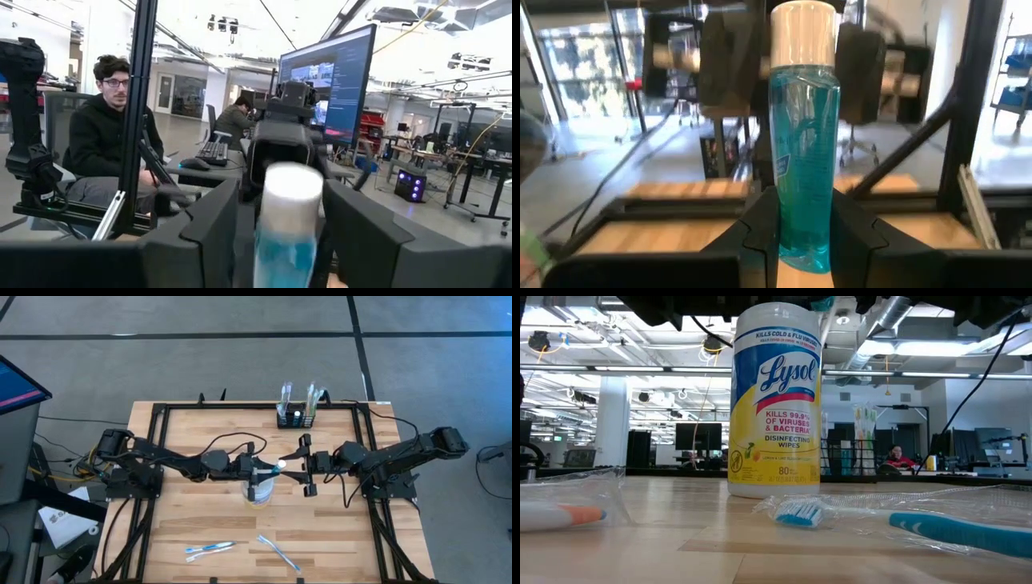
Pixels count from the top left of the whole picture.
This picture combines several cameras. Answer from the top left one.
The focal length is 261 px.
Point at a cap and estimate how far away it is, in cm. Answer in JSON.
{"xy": [292, 188], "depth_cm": 9.9}
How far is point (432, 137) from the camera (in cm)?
496.8
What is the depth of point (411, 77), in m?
4.922
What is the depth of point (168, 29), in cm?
502.4
